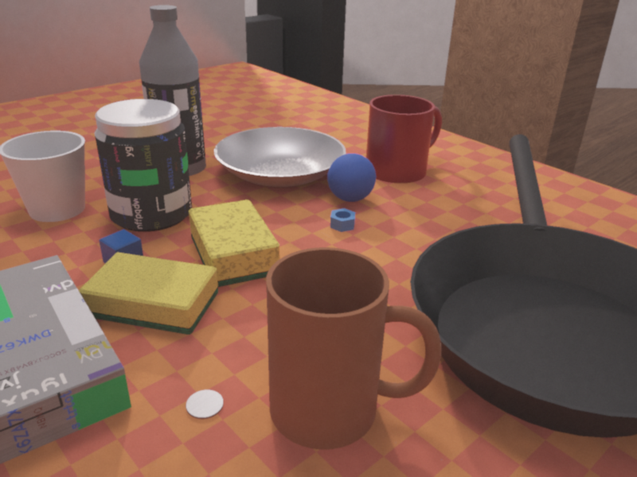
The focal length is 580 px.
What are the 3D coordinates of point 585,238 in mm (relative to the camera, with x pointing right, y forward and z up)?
(247, 537, 0)

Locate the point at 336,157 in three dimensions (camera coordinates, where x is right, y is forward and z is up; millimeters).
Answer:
(23, 741, 104)

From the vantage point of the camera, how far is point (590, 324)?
48.6 centimetres

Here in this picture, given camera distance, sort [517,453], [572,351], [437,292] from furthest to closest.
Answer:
[437,292] > [572,351] > [517,453]

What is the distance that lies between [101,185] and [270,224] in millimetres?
228

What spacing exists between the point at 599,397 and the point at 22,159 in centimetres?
55.2

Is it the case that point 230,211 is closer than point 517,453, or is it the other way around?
point 517,453

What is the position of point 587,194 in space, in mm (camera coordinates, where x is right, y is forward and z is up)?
(331, 715, 54)

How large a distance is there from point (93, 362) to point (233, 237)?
0.188 m

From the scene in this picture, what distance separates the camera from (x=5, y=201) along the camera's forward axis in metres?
0.661

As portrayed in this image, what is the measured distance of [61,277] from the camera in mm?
469

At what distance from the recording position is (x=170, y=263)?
50.8 cm

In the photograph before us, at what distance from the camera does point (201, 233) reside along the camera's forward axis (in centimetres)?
54.4

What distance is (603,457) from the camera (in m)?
0.375

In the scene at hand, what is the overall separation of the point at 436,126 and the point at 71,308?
0.522 metres

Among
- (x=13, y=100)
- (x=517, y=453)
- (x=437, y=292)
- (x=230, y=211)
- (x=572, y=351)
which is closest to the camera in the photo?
(x=517, y=453)

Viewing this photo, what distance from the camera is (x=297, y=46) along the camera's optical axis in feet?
8.217

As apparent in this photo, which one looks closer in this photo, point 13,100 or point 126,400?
point 126,400

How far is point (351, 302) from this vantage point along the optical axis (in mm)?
397

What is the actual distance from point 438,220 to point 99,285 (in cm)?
36.1

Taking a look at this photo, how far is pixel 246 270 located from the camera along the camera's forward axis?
528 millimetres

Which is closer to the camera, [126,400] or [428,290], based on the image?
[126,400]

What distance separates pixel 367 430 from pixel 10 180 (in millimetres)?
556
